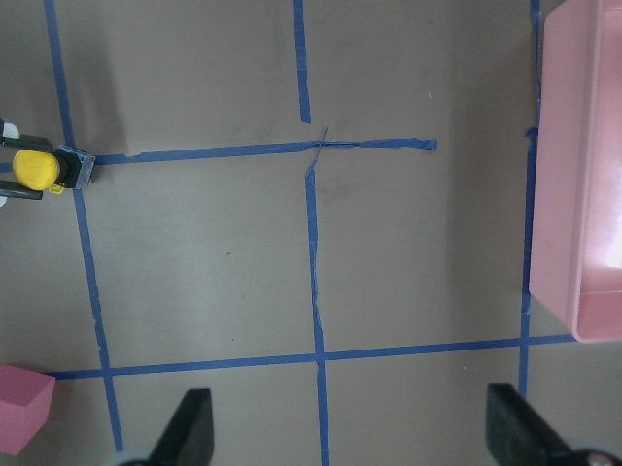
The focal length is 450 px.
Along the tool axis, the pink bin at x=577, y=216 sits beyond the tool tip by 0.244 m.
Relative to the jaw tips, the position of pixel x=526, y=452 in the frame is lower.
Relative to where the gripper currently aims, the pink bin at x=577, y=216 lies 0.218 m right and 0.049 m up.
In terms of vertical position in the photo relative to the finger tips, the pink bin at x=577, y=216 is further up.
